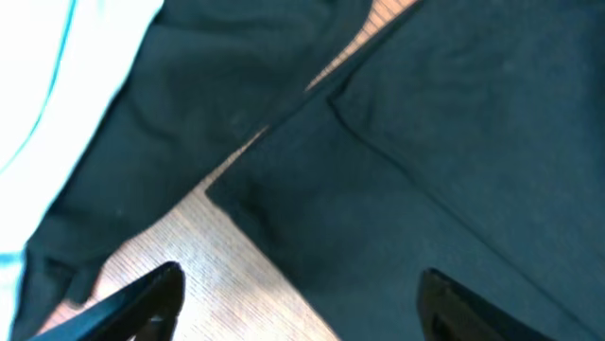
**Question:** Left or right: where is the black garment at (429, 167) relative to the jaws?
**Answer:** Right.

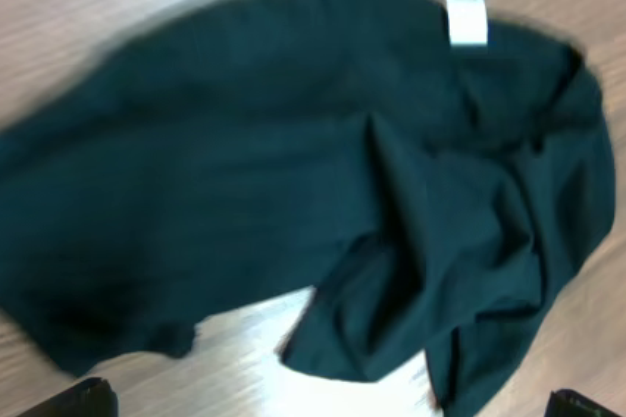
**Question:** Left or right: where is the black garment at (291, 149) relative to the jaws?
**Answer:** Left.

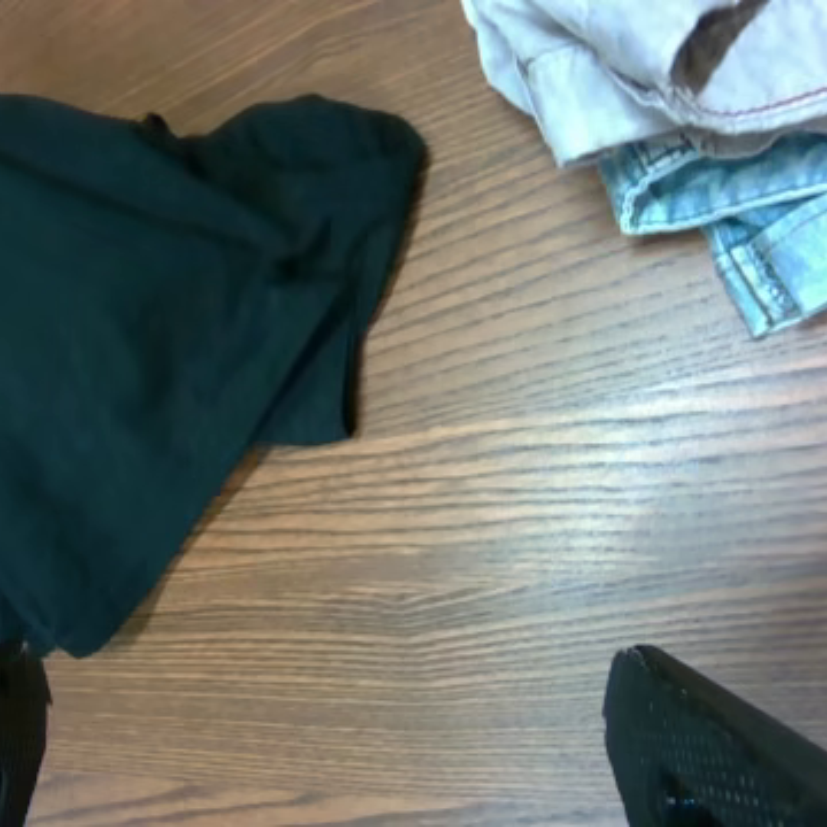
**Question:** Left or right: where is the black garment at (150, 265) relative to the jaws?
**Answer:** Left.

